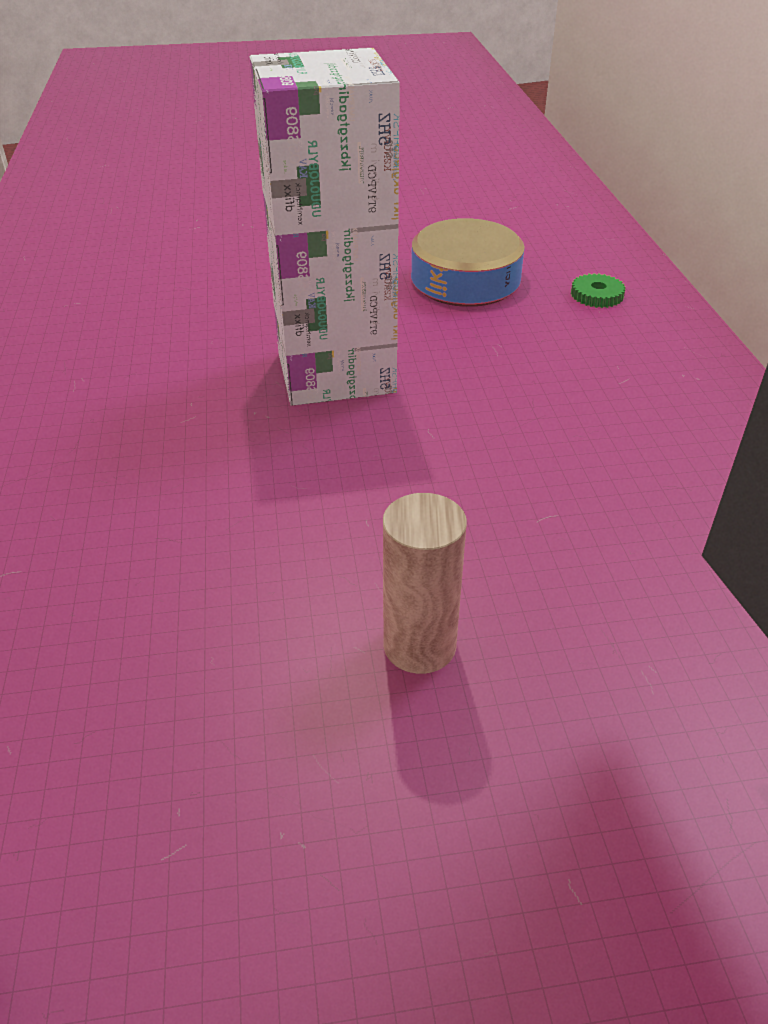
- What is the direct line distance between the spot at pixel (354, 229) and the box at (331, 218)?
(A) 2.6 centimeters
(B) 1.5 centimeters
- B
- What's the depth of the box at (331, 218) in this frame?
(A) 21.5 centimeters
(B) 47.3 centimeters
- B
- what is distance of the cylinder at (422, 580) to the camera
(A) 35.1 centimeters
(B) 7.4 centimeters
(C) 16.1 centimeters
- A
